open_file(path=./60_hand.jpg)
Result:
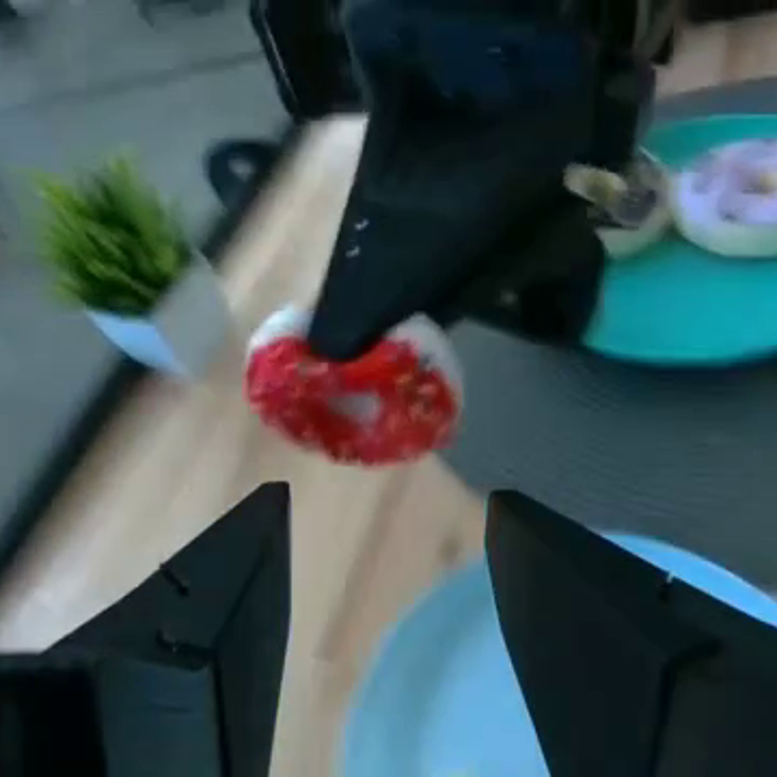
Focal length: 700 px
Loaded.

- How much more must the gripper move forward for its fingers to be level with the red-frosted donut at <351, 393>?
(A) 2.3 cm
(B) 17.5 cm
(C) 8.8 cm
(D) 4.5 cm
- (D)
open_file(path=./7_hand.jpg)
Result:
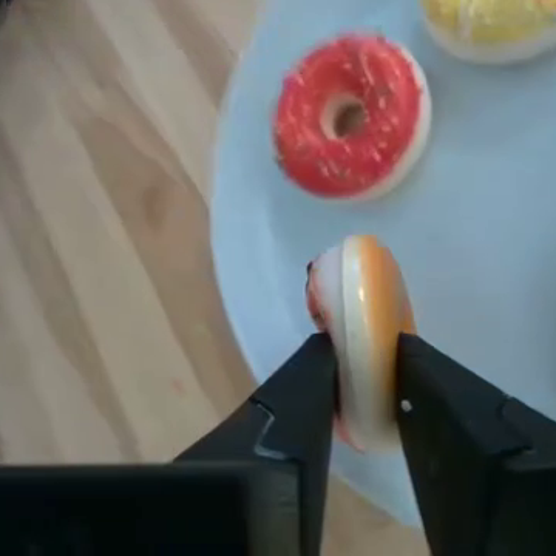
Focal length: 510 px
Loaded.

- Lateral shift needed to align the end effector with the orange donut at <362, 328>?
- Left by 0.3 cm
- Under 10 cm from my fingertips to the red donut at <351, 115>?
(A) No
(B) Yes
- (B)
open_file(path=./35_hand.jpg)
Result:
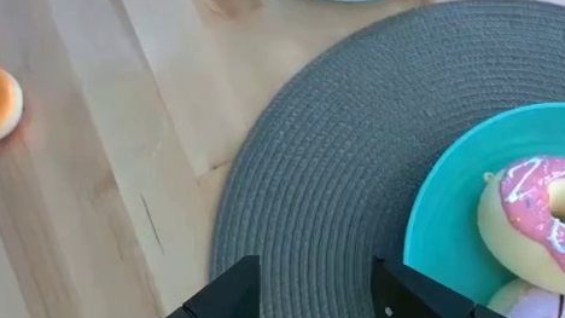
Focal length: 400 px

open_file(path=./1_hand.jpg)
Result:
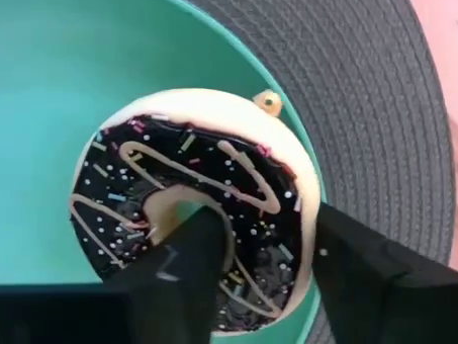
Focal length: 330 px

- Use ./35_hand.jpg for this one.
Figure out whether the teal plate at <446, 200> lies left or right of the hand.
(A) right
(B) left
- (A)
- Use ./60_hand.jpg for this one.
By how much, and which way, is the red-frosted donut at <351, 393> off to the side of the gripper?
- Left by 0.7 cm
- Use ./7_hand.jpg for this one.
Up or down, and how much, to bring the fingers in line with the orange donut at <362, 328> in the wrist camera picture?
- Up by 1.1 cm
